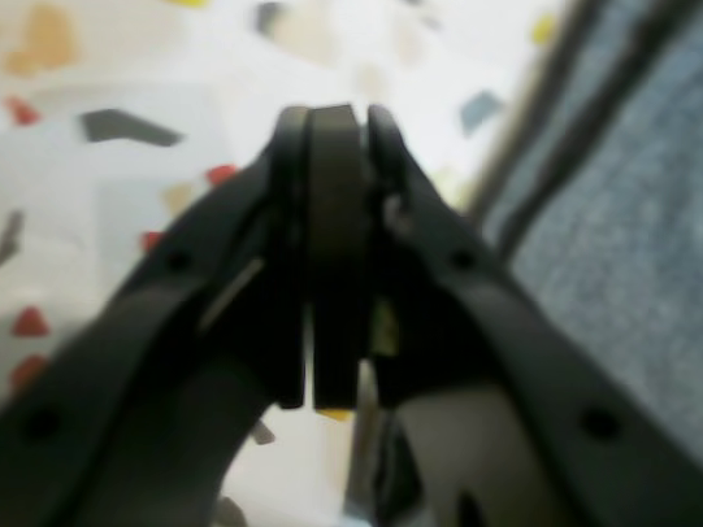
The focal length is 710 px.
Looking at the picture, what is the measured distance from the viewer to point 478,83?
153 millimetres

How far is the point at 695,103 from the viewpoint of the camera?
0.168m

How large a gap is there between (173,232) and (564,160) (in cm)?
10.6

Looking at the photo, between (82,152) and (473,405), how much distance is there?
0.308 ft

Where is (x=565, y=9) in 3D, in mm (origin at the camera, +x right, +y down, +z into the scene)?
(47, -56, 152)

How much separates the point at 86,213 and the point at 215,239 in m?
0.062

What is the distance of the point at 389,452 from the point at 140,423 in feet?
0.385

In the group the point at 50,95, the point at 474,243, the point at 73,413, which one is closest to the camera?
the point at 73,413

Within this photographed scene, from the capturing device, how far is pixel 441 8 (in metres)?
0.144

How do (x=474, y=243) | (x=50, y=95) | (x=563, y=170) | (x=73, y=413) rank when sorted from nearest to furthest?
(x=73, y=413) → (x=474, y=243) → (x=50, y=95) → (x=563, y=170)

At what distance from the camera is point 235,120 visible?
142mm

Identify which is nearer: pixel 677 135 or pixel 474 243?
pixel 474 243

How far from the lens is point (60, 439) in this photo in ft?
0.210

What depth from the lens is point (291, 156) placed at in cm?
10.5

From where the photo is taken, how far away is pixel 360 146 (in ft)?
0.341

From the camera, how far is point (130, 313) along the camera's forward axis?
3.08 inches

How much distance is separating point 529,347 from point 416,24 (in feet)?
0.298

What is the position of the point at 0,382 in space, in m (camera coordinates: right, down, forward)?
(-0.073, 0.024, 0.147)

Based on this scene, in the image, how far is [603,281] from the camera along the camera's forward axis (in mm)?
184

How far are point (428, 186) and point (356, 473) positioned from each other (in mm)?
102

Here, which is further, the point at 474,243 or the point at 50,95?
the point at 50,95

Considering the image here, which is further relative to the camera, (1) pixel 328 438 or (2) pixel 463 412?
(1) pixel 328 438

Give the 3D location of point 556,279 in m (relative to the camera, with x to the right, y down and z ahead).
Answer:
(0.051, 0.004, 0.179)
